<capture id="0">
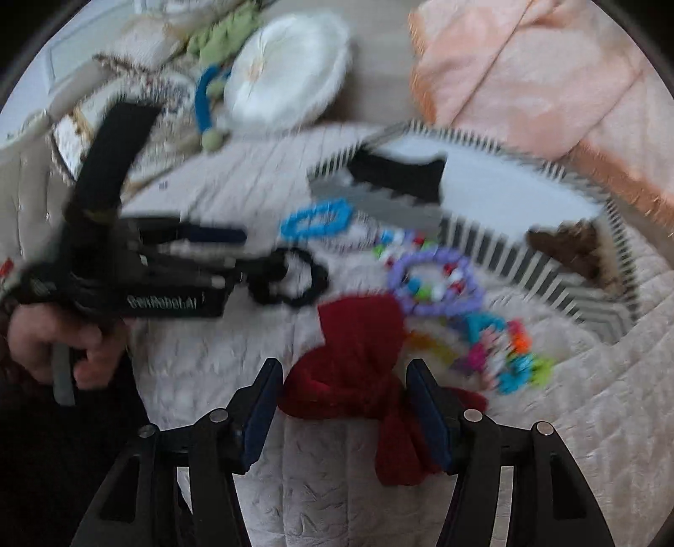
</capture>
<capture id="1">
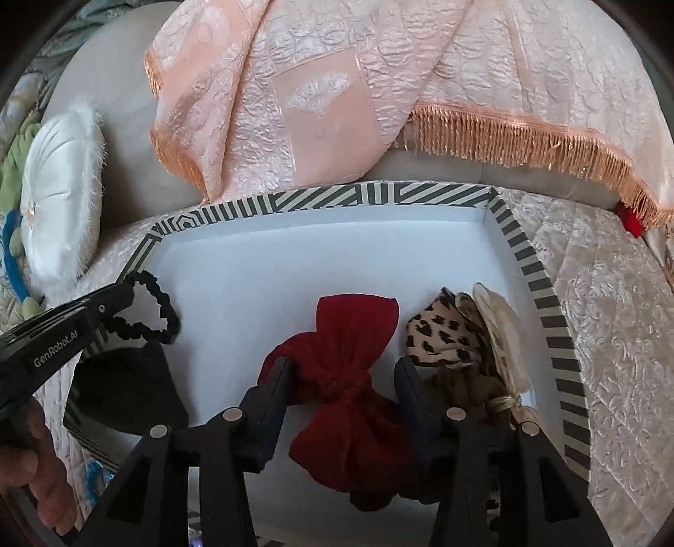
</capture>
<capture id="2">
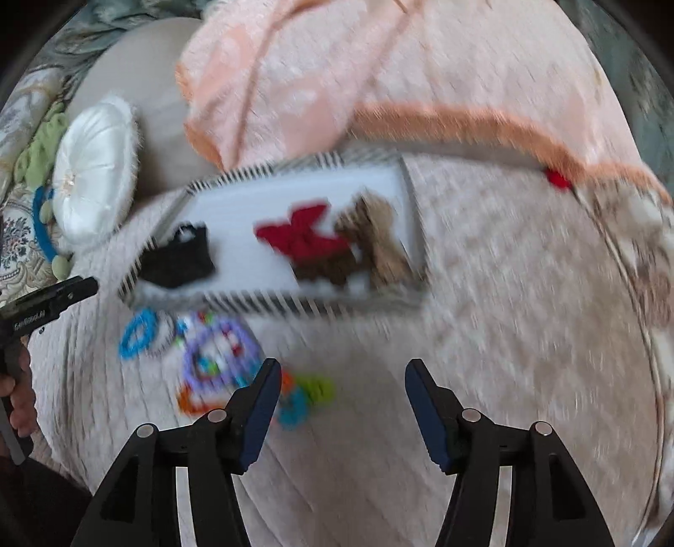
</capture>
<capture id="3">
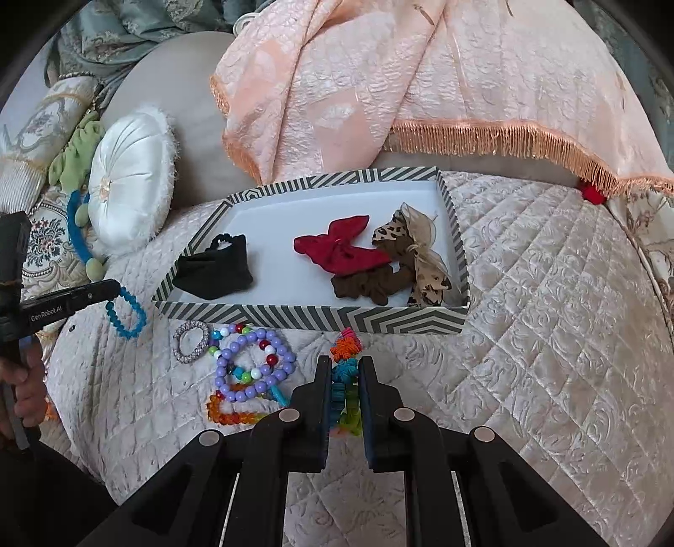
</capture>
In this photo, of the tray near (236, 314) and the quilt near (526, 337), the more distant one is the tray.
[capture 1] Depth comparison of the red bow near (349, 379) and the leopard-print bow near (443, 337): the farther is the leopard-print bow.
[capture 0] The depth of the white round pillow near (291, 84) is 0.385 metres.
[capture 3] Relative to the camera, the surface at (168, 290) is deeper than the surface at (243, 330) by 0.049 metres.
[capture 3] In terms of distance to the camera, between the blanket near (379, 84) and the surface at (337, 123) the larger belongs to the surface at (337, 123).
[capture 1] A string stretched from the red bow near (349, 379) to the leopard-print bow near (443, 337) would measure 0.056 metres.
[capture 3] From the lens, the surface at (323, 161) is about 0.394 metres away.
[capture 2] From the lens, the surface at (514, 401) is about 0.148 metres away.
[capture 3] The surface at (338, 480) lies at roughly 0.136 metres from the camera.
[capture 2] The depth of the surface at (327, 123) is 0.325 metres.
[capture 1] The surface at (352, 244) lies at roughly 0.196 metres from the camera.
